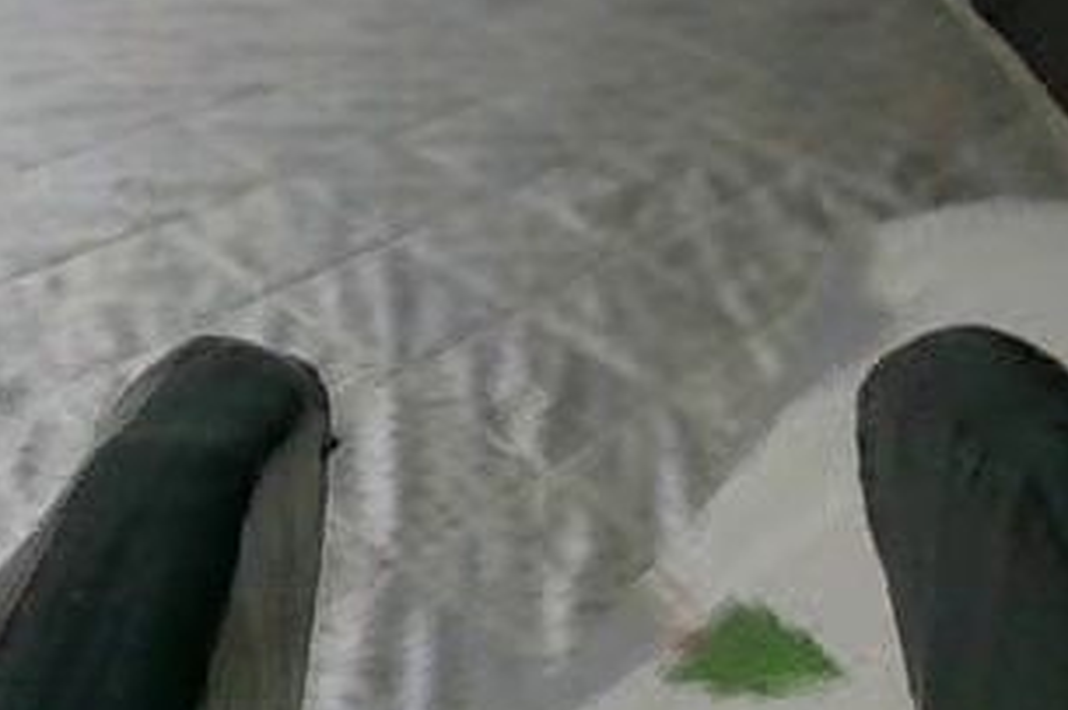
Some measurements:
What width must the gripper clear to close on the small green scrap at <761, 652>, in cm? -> 4.3 cm
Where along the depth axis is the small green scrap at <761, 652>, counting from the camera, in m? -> 0.421 m
